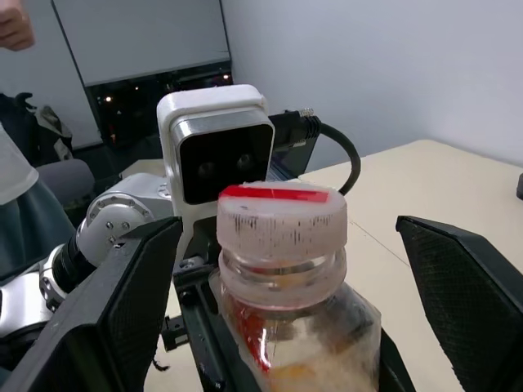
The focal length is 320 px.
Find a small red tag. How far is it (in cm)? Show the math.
Position in the image: (234, 191)
Endpoints: (222, 191), (328, 197)
Apparent size = √((328 - 222)² + (197 - 191)²) = 106 px
Actual size ≈ 3.2 cm
Distance from the camera = focal length · actual size / apparent size = 320 · 3.2 / 106 = 9.7 cm
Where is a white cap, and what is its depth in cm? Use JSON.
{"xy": [270, 220], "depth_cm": 7.9}
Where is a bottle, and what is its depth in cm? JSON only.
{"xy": [288, 318], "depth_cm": 8.5}
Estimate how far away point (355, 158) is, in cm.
18.5
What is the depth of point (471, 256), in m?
0.070
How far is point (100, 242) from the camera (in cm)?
22.7
